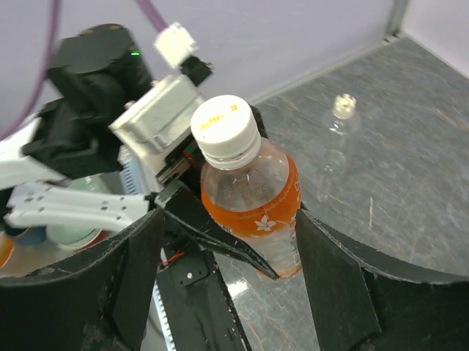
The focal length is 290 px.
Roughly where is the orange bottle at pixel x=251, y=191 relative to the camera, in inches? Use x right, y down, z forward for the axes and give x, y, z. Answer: (0.4, 0.3, 6.2)
